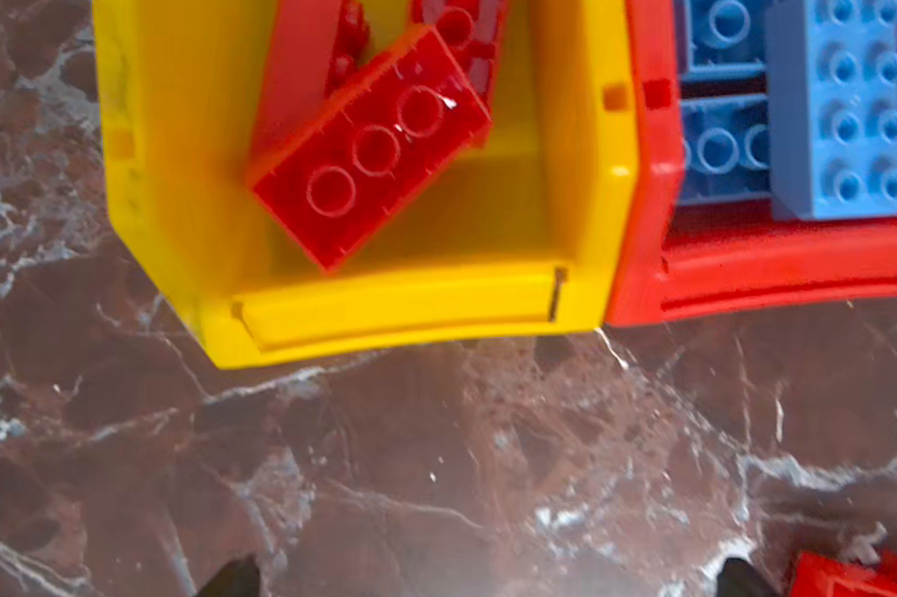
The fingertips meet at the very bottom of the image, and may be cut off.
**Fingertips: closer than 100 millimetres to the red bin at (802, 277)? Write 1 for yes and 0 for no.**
0

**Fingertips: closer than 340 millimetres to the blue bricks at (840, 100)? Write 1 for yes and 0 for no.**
1

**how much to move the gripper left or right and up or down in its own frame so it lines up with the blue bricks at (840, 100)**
right 105 millimetres, then up 45 millimetres

